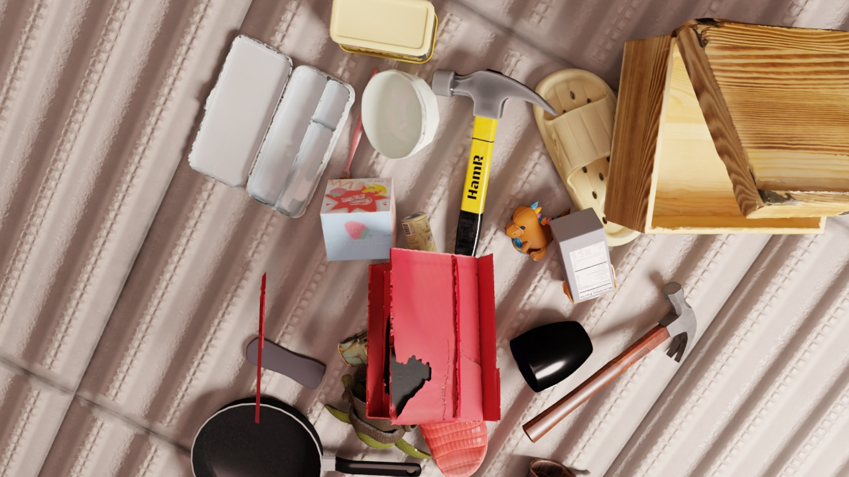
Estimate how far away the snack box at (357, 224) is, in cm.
82.8
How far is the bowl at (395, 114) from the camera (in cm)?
81.2
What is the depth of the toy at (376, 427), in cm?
89.2
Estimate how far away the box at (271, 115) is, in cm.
85.0
